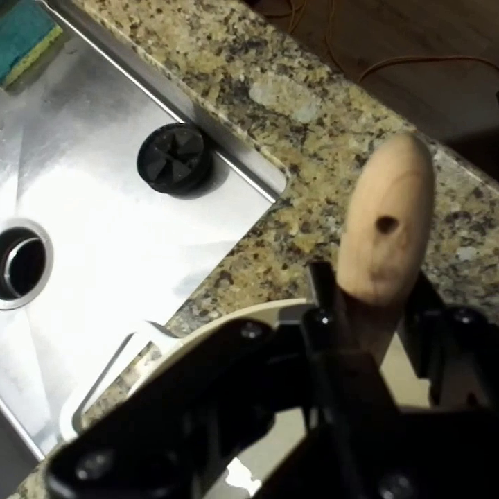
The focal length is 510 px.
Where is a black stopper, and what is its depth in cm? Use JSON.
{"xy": [174, 158], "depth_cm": 56.7}
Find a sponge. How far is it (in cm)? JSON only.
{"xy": [10, 42], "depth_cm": 65.2}
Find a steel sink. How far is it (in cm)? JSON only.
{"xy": [106, 256], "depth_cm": 59.3}
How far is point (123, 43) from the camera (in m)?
0.46
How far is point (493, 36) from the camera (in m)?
1.25
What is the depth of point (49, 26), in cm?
65.1
